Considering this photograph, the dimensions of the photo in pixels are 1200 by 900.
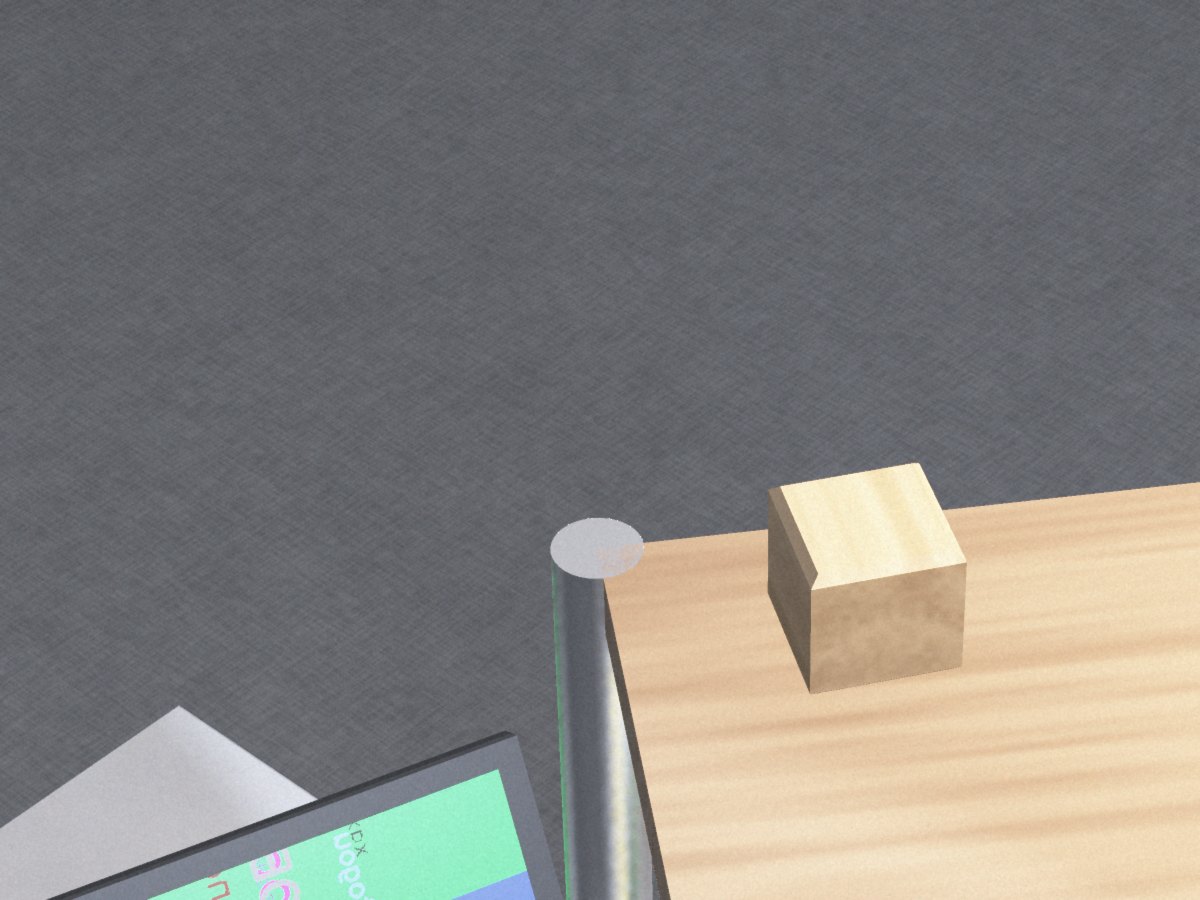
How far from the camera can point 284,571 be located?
252.9cm

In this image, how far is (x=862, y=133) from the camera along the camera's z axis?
2.913 m

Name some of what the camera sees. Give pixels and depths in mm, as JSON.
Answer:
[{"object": "cube", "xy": [866, 578], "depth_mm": 539}]

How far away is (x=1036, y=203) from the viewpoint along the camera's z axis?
2.835m

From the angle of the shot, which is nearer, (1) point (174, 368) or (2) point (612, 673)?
(2) point (612, 673)

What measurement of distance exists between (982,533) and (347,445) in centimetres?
206.5

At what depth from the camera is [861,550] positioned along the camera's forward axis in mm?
542

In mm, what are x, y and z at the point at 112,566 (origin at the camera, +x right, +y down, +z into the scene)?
(-328, 78, 2538)

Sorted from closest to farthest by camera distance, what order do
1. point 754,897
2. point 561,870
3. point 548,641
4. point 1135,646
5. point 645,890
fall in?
point 754,897 → point 1135,646 → point 645,890 → point 561,870 → point 548,641

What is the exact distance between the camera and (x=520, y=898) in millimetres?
1177

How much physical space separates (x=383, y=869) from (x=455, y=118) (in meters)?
1.826

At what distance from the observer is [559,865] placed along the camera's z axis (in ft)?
7.573

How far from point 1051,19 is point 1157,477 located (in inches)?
22.83

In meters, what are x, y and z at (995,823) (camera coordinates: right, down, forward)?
(0.056, 0.053, 0.531)

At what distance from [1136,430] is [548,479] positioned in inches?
16.17

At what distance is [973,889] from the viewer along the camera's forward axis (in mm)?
521

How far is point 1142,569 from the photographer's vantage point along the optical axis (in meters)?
0.573
